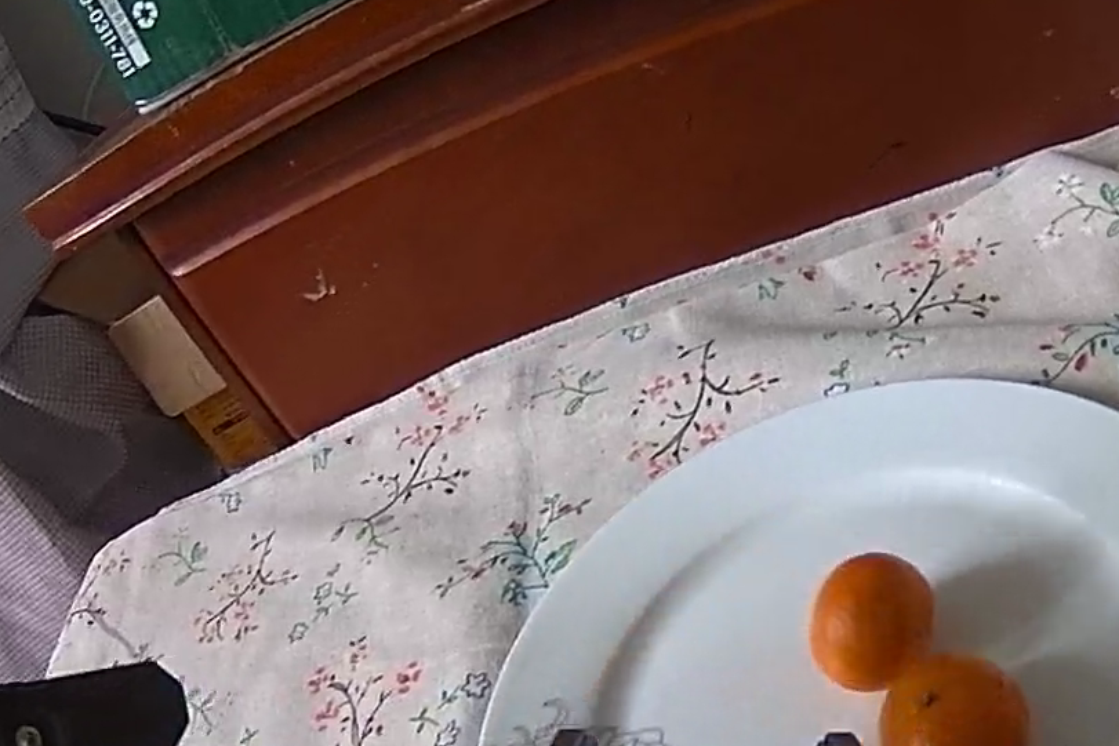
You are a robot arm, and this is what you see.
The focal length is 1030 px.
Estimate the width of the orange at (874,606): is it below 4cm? yes
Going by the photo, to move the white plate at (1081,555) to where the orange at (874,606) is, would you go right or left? left
